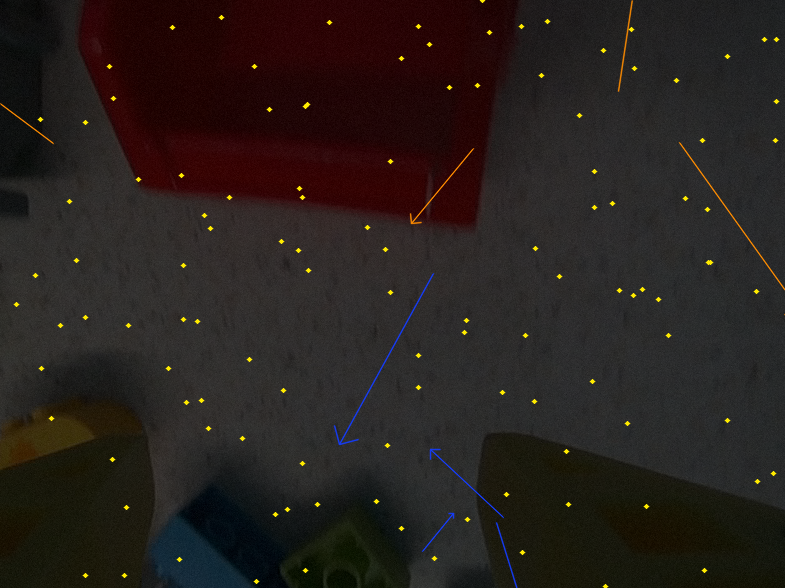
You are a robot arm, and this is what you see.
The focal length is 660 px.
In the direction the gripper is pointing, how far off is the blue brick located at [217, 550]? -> about 8.3 cm
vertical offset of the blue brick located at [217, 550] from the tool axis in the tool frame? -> 12.8 cm down
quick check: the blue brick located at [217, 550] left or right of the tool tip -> left
